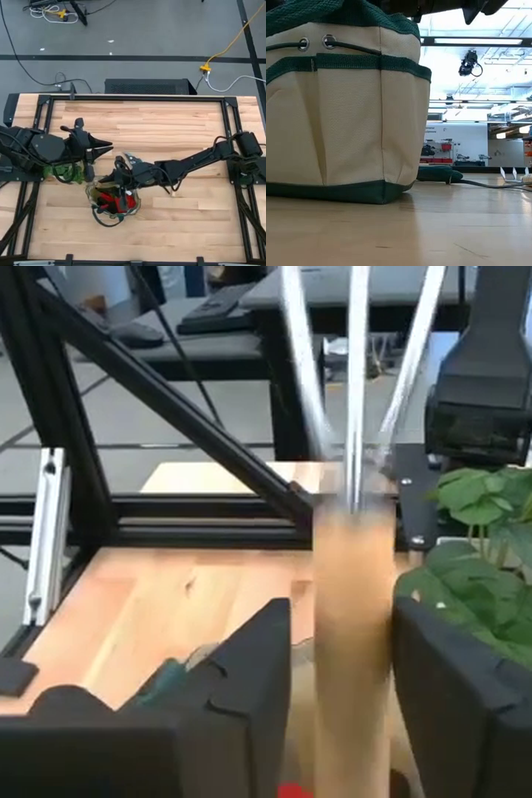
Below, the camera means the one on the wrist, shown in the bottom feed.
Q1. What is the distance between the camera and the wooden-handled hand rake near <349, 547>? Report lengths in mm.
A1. It's 94 millimeters away.

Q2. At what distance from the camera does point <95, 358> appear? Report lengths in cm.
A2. Somewhere near 38.8 centimeters.

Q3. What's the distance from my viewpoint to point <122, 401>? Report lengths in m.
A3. Looks like 3.402 meters.

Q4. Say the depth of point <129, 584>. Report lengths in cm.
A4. It's about 44.1 centimeters away.

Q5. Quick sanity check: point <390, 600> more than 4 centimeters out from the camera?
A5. yes

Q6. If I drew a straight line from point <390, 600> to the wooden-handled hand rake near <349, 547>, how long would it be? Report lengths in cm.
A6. About 1.6 centimeters.

